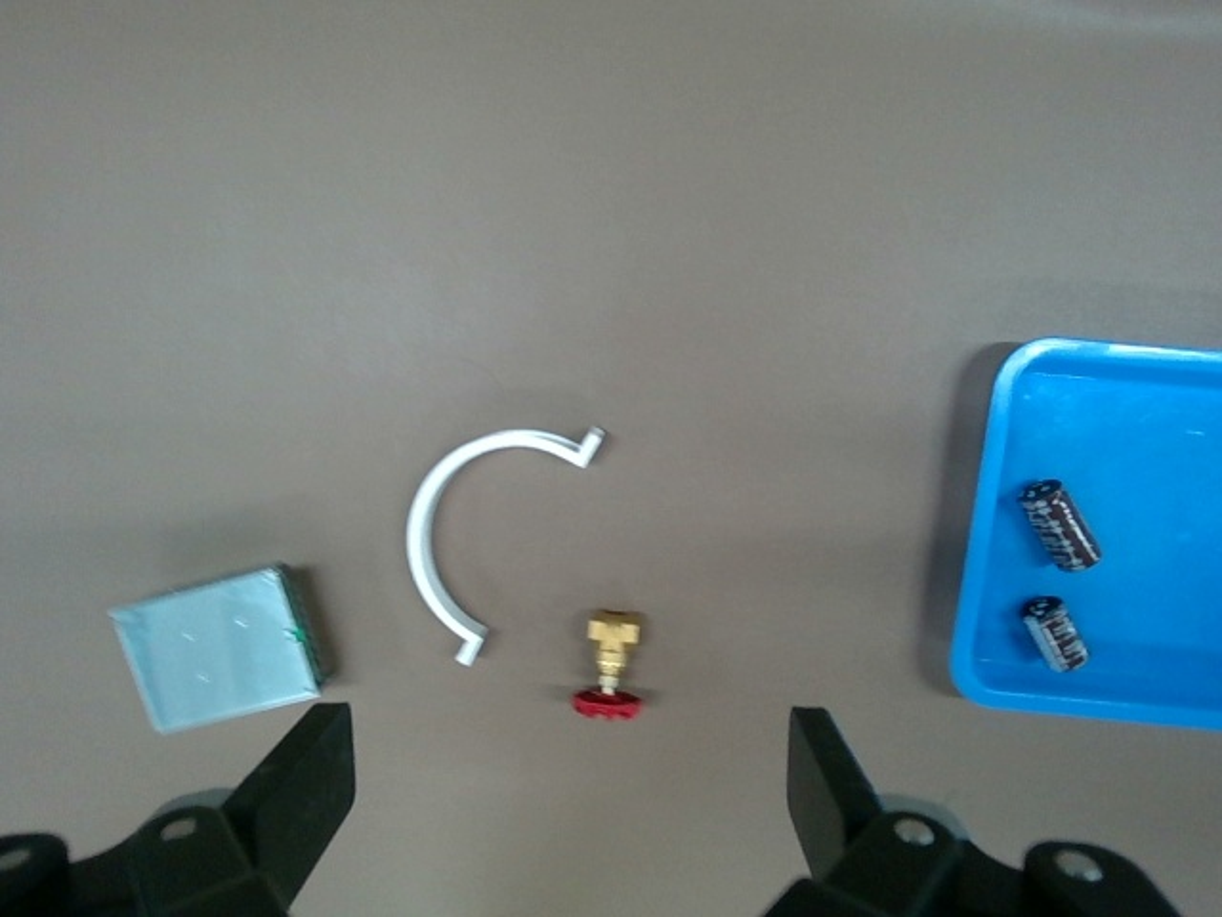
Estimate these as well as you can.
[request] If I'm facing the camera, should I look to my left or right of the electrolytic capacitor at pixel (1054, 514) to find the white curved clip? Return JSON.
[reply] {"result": "right"}
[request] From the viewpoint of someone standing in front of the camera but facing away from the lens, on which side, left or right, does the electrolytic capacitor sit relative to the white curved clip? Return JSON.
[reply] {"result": "right"}
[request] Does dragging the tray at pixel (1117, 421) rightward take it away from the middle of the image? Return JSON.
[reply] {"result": "yes"}
